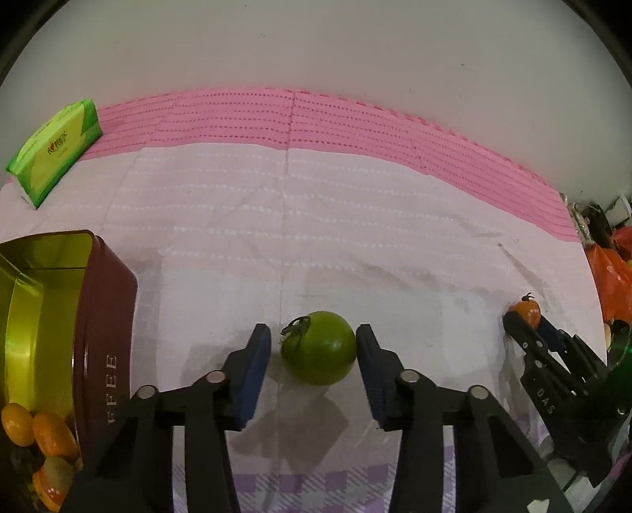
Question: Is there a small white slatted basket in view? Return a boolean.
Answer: false

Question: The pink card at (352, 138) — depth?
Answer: not in frame

Question: Where in the image can you see a dark stalk?
Answer: (300, 325)

